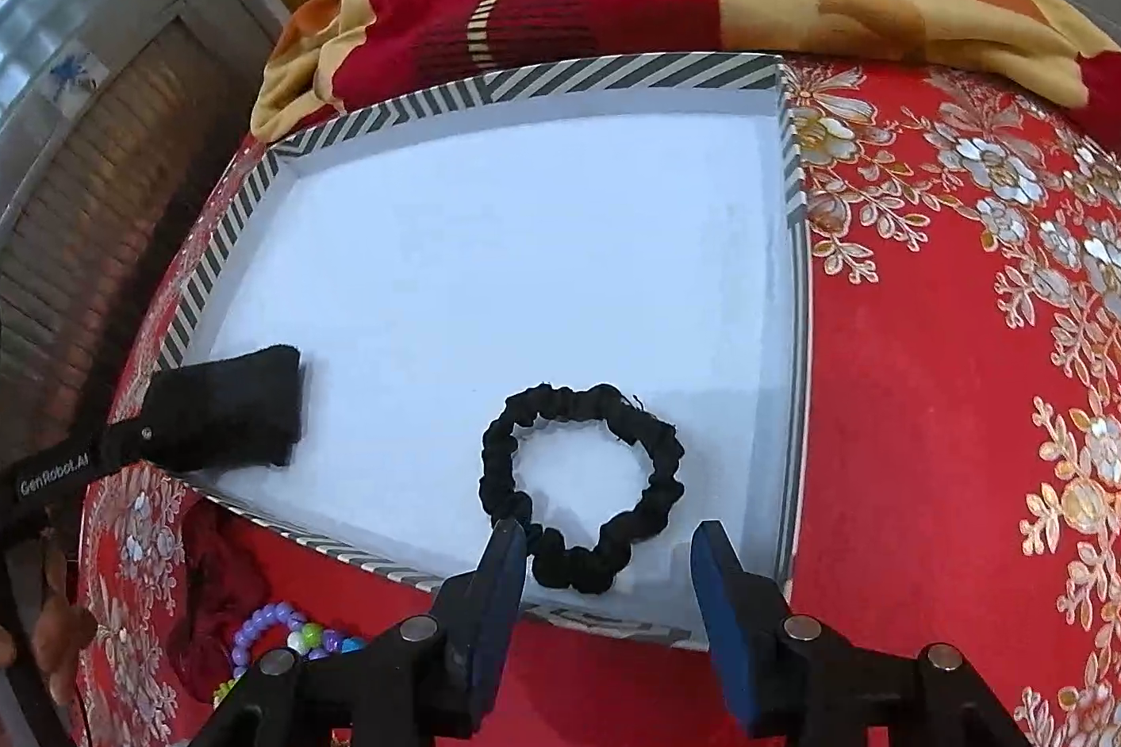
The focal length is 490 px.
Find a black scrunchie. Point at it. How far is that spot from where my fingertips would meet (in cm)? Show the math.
Where the fingertips would meet: at (604, 546), depth ≈ 12.9 cm
Black scrunchie: at (562, 566), depth ≈ 14.0 cm
Forward = object depth − fingertip depth = 14.0 − 12.9 = 1.1 cm
Right of the fingertips ≈ -1.2 cm
Down from the fingertips ≈ 1.0 cm
Distance = √(forward² + right² + down²) = √(1.1² + (-1.2)² + 1.0²) = 1.9 cm
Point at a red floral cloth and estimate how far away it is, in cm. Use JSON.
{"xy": [1021, 419], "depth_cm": 12.7}
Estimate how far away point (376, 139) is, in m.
0.249
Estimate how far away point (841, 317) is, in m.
0.157
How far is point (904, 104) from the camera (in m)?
0.185
